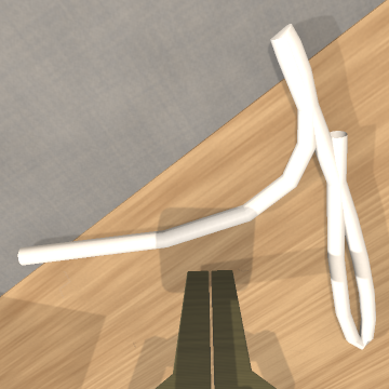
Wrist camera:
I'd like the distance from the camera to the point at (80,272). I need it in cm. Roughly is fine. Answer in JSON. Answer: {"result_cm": 12}
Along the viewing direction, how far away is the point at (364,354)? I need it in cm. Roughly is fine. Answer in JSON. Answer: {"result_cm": 15}
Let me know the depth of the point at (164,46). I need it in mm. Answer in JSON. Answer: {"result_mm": 87}
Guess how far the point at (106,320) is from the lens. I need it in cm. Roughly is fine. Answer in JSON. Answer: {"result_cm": 13}
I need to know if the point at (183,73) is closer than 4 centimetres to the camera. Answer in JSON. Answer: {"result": false}
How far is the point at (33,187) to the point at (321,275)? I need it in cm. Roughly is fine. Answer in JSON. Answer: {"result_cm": 10}
